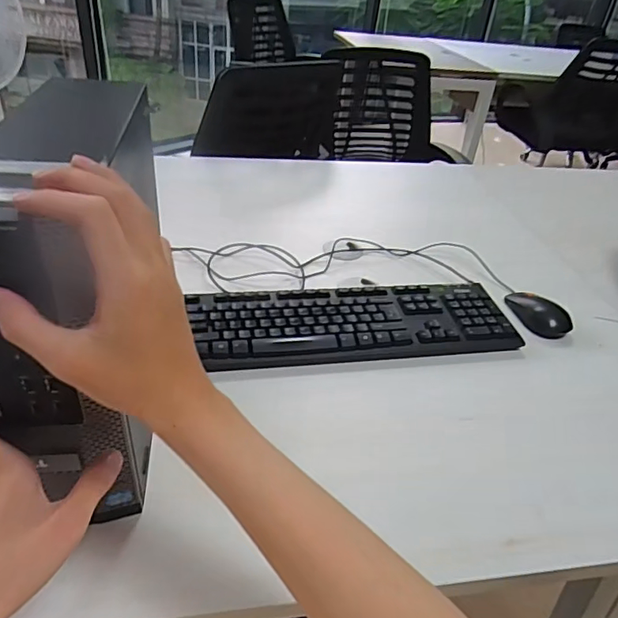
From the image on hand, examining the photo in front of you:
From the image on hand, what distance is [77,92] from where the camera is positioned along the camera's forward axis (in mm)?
466

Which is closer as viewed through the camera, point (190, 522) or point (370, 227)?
point (190, 522)

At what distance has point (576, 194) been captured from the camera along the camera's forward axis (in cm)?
132.5

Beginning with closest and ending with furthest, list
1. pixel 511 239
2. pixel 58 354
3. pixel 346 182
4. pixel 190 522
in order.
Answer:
pixel 58 354 → pixel 190 522 → pixel 511 239 → pixel 346 182

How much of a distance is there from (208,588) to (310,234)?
69.3 centimetres

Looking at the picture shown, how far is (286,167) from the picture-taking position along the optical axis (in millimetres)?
1272

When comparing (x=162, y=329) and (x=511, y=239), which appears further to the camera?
(x=511, y=239)

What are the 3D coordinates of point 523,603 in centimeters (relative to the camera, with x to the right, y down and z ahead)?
(45.1, 61.9, 106.3)

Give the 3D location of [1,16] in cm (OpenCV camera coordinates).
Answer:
(-105.3, -100.4, 173.4)

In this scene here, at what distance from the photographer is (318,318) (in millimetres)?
661

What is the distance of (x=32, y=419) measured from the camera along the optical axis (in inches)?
13.81

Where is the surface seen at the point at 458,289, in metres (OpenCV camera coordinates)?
(0.224, -0.029, 0.757)

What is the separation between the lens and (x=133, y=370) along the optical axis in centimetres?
28.6

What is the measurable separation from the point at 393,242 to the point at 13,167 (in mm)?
776

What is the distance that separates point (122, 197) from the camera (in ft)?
0.95

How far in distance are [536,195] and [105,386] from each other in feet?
3.92

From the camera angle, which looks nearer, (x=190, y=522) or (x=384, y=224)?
(x=190, y=522)

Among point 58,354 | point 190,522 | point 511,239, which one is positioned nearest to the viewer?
point 58,354

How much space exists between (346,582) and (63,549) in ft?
0.57

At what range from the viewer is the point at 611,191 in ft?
4.25

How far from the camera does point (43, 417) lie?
352 mm

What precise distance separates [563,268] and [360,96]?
164.5cm
